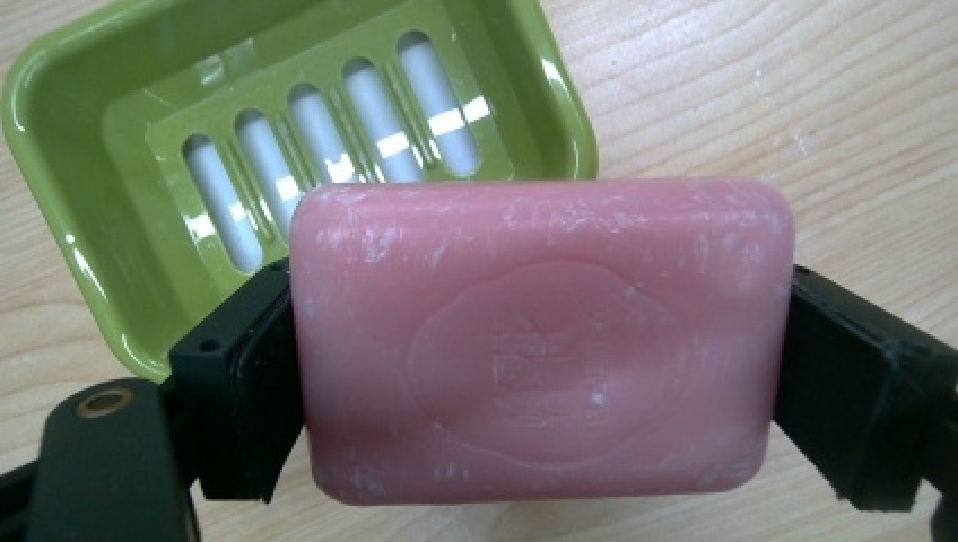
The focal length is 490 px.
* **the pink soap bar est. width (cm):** 4.7
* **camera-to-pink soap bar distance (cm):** 6.7
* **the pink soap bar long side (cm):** 7.0
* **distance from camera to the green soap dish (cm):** 14.1
